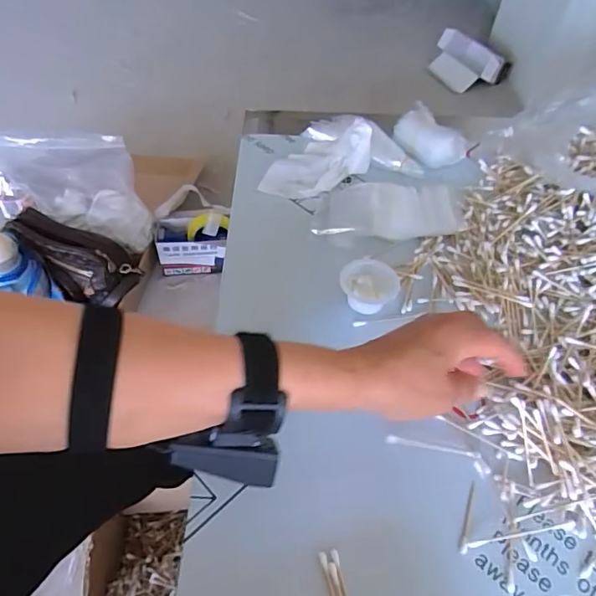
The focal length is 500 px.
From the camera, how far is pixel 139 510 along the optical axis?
29.22 inches

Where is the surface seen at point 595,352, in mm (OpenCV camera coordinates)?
(254, 47, 428)

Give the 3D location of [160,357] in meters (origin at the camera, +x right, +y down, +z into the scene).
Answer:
(-0.075, 0.032, 0.272)

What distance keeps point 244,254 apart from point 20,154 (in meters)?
0.53

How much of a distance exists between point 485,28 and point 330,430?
2054mm

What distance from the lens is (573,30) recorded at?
141.9cm

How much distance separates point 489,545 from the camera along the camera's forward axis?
0.35 m

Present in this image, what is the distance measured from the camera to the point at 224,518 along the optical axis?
360 mm

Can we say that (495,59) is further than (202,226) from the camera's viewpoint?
Yes

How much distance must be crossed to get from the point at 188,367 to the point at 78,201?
87.5 cm

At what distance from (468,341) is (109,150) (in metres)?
0.73

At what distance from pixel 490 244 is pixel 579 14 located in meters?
1.29

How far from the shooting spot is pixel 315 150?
0.61 metres

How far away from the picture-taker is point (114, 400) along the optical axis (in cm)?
26.5

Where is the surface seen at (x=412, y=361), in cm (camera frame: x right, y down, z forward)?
(7.2, 4.0, 31.5)

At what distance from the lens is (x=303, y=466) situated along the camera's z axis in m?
0.38

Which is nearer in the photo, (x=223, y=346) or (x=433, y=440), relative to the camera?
(x=223, y=346)

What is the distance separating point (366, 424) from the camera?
15.53 inches

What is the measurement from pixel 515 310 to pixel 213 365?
0.32m

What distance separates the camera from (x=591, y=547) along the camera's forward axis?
1.147 feet

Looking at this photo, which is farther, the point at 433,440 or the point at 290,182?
the point at 290,182

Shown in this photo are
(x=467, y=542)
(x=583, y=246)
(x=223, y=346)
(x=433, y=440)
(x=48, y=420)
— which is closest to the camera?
(x=48, y=420)

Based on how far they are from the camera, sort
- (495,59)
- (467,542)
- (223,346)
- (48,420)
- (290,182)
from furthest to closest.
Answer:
(495,59)
(290,182)
(467,542)
(223,346)
(48,420)
